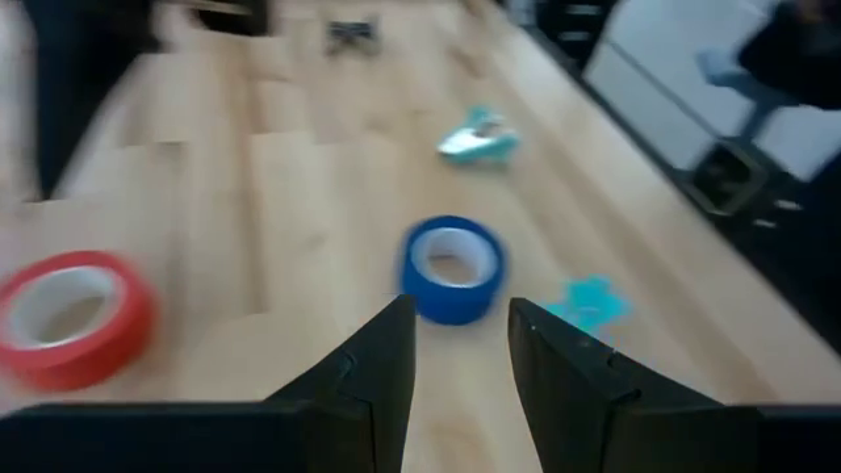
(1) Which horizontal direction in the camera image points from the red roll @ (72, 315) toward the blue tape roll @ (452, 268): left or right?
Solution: right
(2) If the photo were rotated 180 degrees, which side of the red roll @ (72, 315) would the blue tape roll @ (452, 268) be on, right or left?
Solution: left
